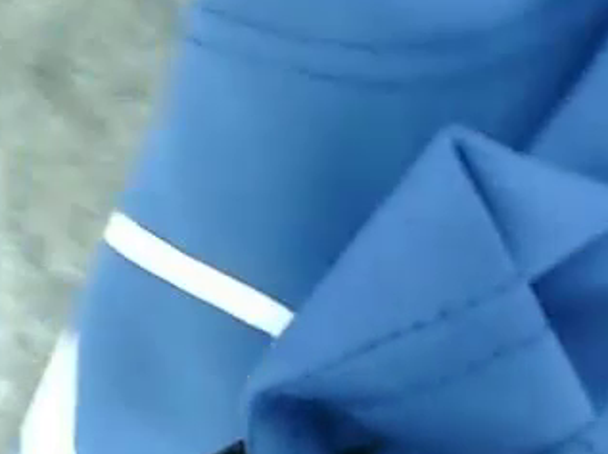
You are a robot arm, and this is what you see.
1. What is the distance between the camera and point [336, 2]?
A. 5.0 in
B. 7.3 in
A
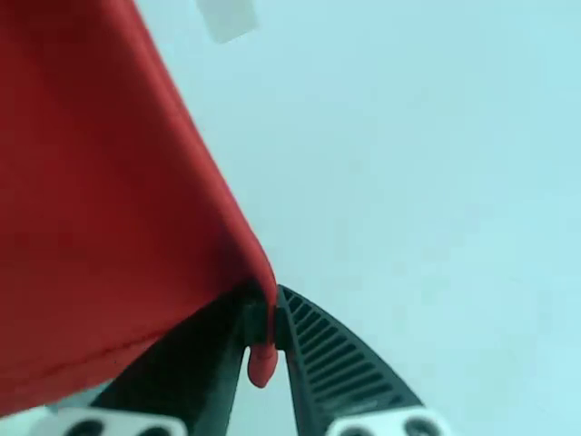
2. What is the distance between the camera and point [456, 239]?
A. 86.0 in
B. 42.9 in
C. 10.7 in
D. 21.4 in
D
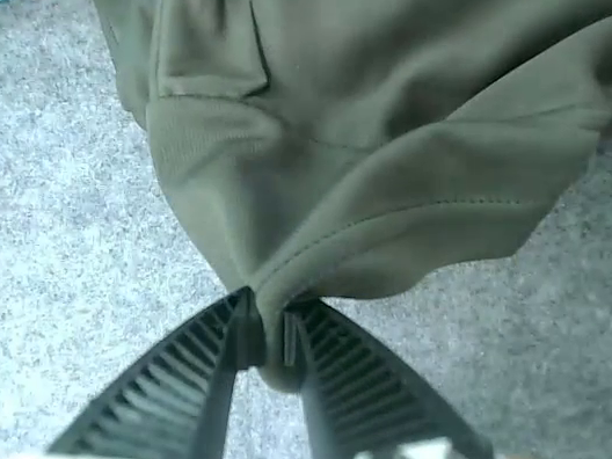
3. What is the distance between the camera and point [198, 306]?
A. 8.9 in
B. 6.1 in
A
